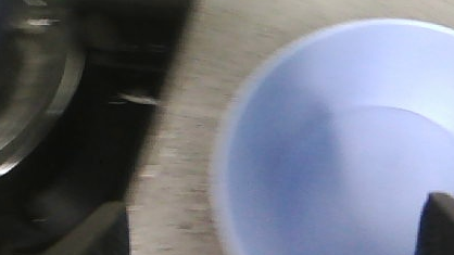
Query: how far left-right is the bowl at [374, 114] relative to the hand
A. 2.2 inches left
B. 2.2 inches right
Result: B
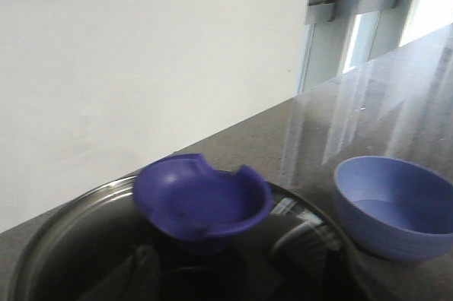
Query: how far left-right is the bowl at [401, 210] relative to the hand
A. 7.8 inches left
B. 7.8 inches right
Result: B
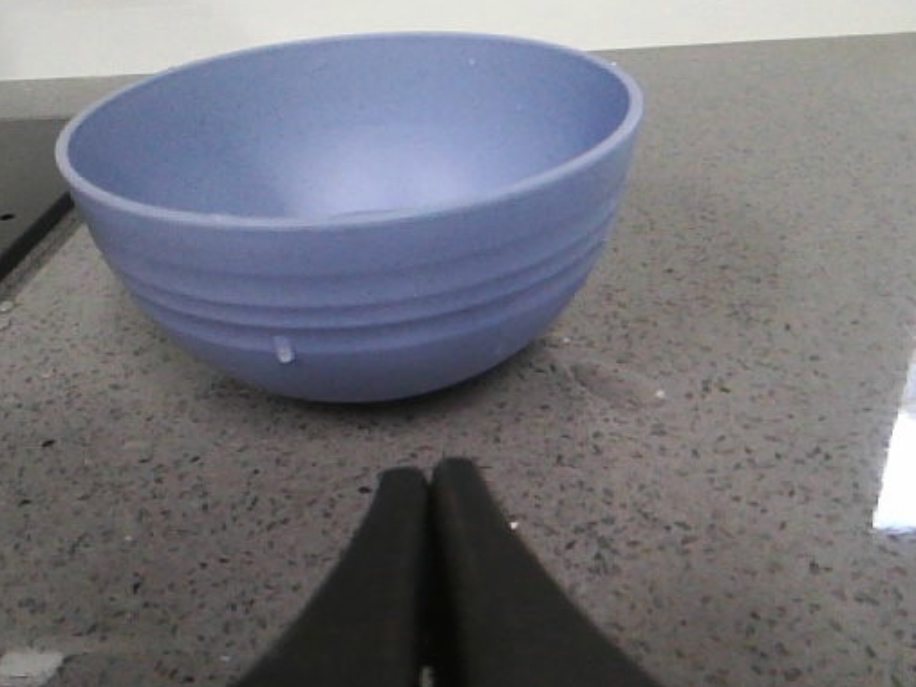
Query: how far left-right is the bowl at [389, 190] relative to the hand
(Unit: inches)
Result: 0.5 inches left
